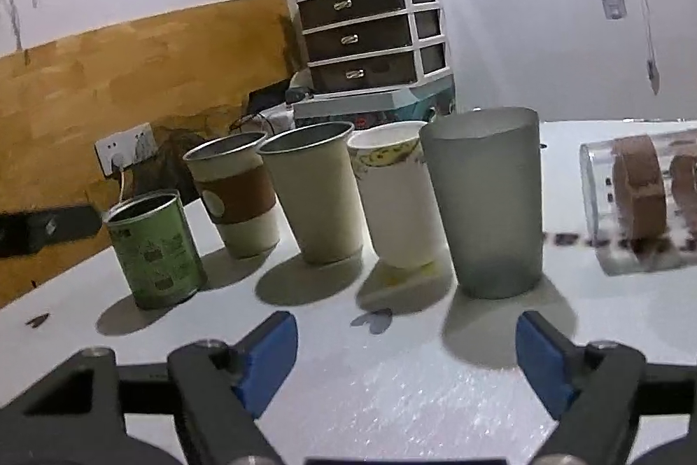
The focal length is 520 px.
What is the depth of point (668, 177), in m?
0.323
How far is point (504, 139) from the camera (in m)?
0.291
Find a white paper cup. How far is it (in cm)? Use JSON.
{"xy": [390, 168], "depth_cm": 35.5}
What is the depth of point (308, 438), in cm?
24.2
